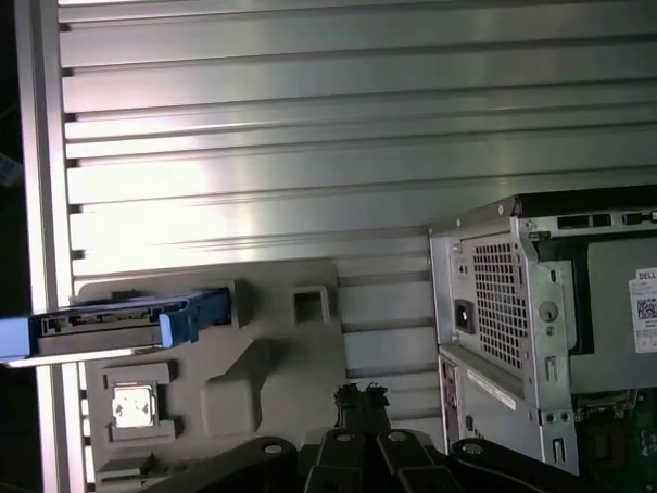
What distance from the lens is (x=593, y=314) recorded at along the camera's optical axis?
0.21 meters

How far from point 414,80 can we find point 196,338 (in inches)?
11.06

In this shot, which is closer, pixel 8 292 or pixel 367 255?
pixel 367 255

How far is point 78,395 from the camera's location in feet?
1.17

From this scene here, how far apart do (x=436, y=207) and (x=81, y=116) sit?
0.31 meters

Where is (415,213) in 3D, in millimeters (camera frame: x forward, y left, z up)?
(369, -75, 28)

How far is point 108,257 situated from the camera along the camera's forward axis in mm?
362

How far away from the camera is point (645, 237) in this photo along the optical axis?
21.4 centimetres

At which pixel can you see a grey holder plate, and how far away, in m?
(275,357), 0.356 m

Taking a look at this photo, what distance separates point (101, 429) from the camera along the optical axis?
346 mm

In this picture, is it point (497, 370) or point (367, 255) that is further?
point (367, 255)

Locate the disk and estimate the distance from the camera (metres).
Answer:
(118,320), 0.210 metres

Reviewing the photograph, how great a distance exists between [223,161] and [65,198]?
0.453ft

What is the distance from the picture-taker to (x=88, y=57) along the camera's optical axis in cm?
36.9

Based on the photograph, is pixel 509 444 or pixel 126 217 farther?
pixel 126 217

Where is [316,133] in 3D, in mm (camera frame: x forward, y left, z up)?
(370, 10, 97)

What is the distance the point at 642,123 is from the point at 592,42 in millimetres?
84

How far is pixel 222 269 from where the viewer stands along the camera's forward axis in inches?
14.18

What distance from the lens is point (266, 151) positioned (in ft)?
1.21
